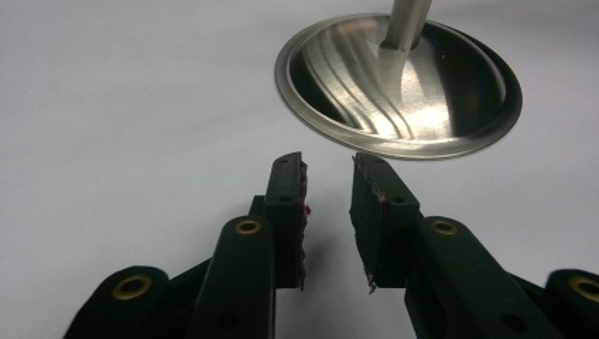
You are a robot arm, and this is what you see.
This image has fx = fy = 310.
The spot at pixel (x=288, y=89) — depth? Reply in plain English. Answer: From where the picture was taken, the spot at pixel (x=288, y=89) is about 17.5 cm away.
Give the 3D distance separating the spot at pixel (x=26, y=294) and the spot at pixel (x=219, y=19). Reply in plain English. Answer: In the real scene, the spot at pixel (x=26, y=294) and the spot at pixel (x=219, y=19) are separated by 20.9 cm, point to point.
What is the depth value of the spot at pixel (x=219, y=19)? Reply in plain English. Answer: The range from the camera to the spot at pixel (x=219, y=19) is 23.6 cm.
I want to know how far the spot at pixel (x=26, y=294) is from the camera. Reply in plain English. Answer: The camera is separated from the spot at pixel (x=26, y=294) by 10.9 cm.
